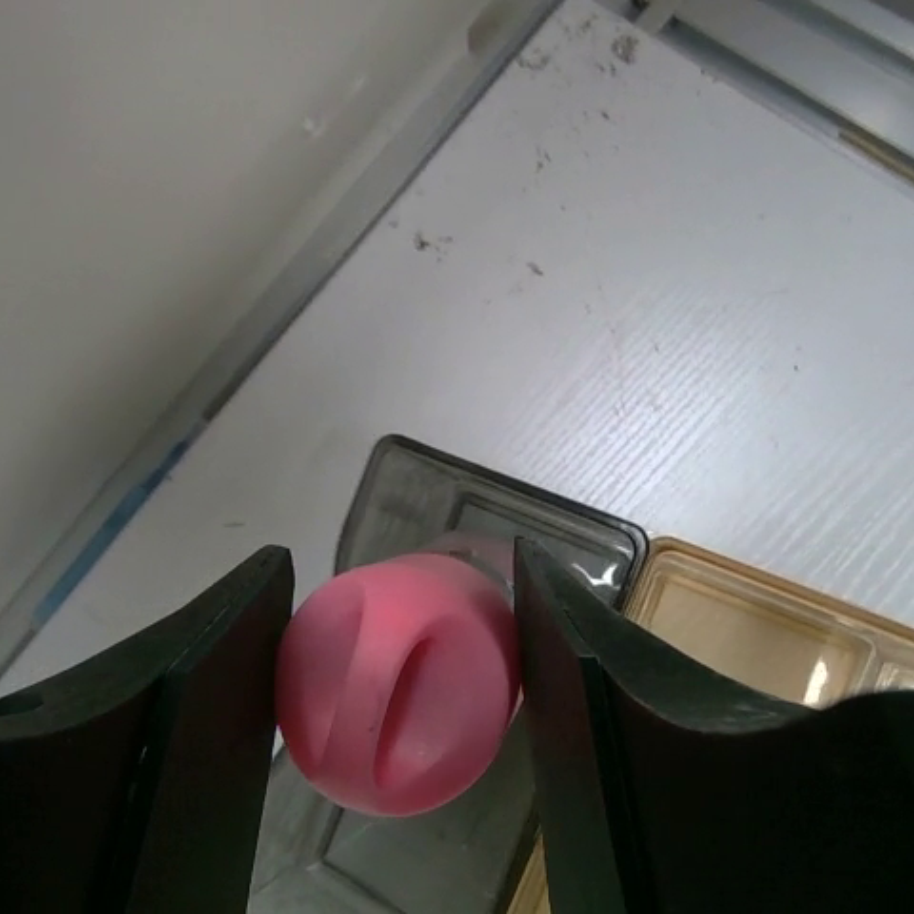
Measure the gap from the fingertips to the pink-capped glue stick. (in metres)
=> 0.033
